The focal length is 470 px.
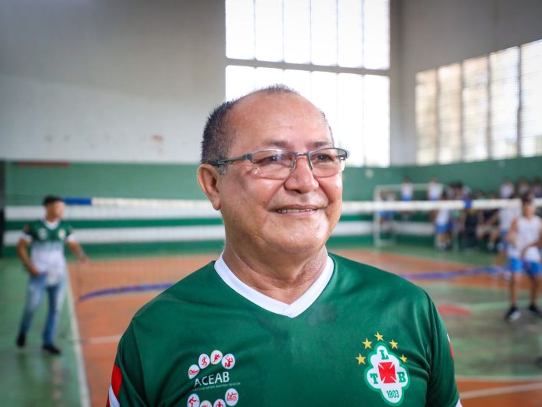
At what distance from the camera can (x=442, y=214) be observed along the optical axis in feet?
39.4

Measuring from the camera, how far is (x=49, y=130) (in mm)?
8213

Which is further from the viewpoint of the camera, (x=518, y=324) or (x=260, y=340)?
(x=518, y=324)

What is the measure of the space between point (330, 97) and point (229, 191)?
0.53 metres

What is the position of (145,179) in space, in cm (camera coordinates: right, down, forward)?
(-345, -67, 1291)

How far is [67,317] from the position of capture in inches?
256

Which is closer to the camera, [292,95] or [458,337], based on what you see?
[292,95]

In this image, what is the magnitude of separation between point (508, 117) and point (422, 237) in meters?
13.9

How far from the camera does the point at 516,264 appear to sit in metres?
5.97

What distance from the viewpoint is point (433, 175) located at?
376 centimetres

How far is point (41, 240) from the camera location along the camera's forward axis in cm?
496

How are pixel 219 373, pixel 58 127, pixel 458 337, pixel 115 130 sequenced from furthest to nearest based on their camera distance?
pixel 58 127
pixel 115 130
pixel 458 337
pixel 219 373

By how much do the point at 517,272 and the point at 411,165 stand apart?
4.76 metres

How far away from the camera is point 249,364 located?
3.60ft

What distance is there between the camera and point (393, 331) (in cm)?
119

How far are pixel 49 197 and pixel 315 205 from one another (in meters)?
4.58

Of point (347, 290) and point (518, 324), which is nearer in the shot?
point (347, 290)

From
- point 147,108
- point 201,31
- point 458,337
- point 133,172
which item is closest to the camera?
point 201,31

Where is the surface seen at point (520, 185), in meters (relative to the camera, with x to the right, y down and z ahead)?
(1.42, -0.10, 2.70)

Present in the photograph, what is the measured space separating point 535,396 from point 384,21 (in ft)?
11.4

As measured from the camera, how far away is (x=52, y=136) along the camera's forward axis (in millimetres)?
8695

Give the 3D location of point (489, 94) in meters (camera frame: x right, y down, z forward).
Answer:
(0.59, -0.30, 1.29)

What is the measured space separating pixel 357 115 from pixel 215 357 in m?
0.87
